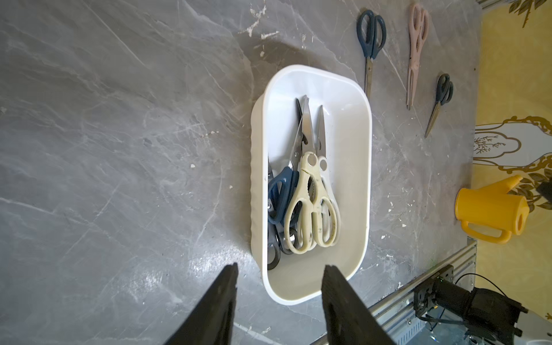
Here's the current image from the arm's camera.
L/R of the navy-handled scissors seen at (371, 48) w.r.t. gripper:
Right.
sensor-to-navy-handled scissors seen at (371, 48) distance:
34 centimetres.
Wrist image vertical direction from the gripper's centerline for the navy-handled scissors seen at (371, 48):
Up.
